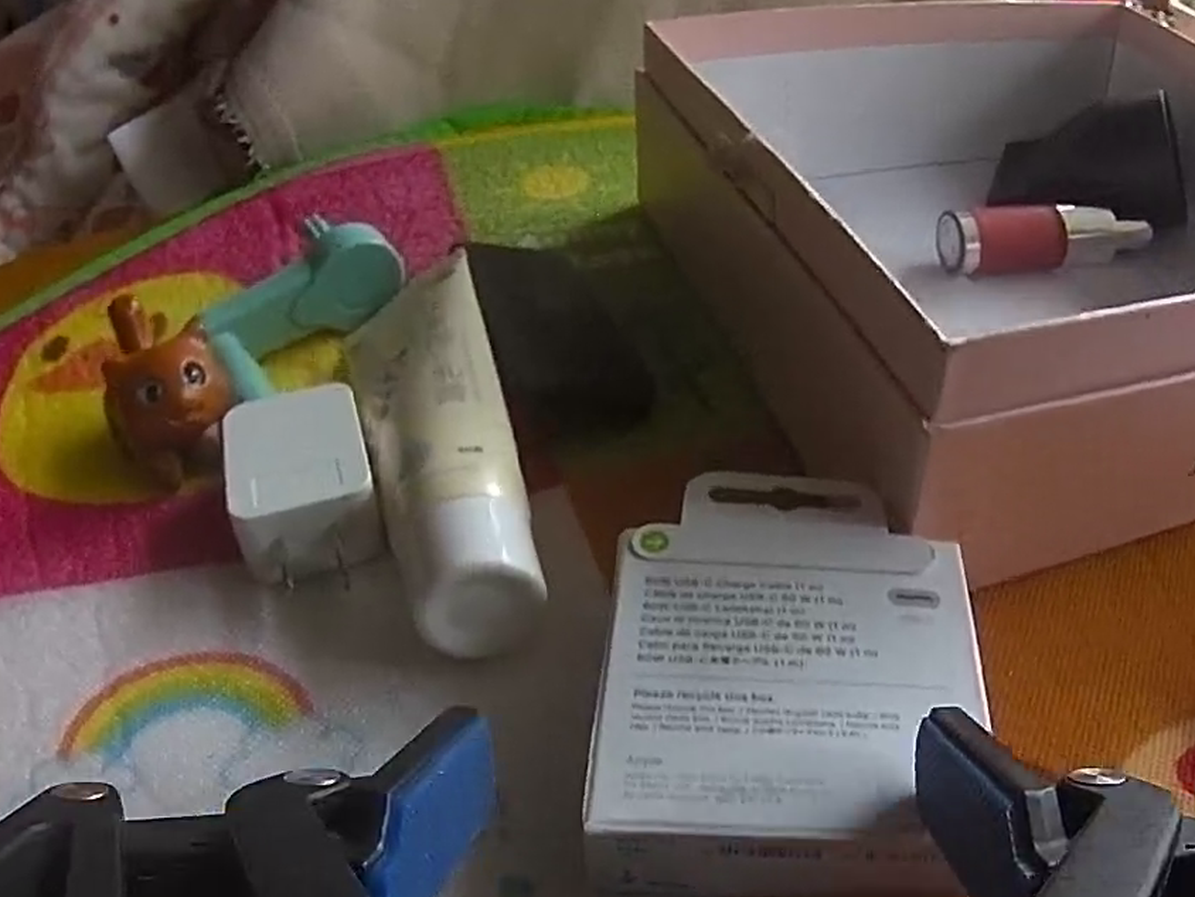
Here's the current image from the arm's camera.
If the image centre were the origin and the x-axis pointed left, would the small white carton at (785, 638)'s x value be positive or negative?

Negative.

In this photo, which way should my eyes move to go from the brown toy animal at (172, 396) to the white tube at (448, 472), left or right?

Right.

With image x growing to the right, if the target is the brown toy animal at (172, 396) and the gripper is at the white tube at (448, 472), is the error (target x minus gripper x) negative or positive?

Negative.

